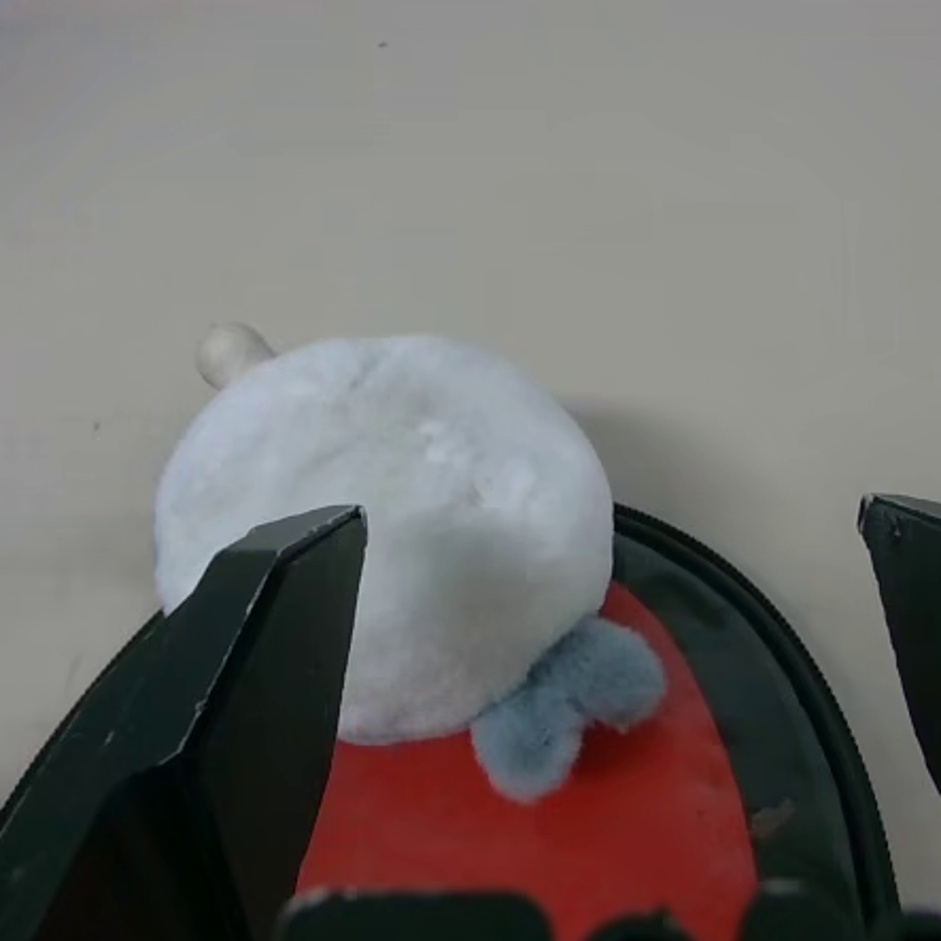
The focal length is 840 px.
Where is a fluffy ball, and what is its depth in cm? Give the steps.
Position in the image: (387, 523)
Opposite edges: (381, 742), (385, 339)
Apparent size = √((385 − 381)² + (742 − 339)²) = 403 px
Real size ≈ 6.8 cm
Distance = focal length × real size / apparent size = 840 × 6.8 / 403 = 14.2 cm
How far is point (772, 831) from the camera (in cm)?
13.6
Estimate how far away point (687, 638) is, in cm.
16.0
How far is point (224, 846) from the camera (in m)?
0.060
